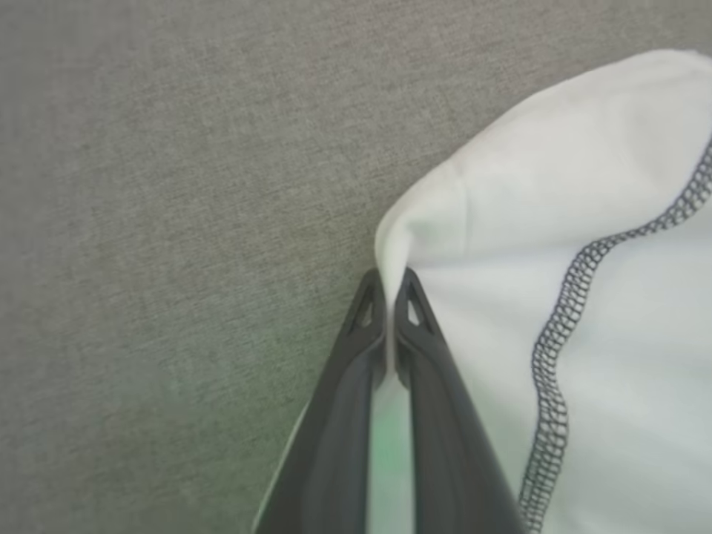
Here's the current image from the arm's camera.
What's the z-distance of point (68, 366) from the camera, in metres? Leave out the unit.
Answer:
0.120
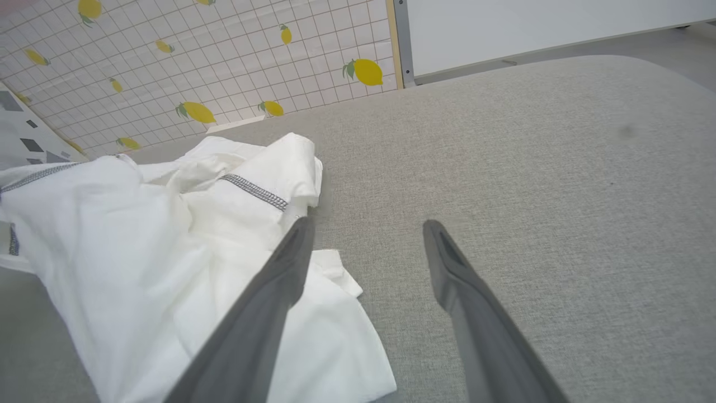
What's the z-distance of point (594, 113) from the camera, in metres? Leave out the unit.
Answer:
0.270
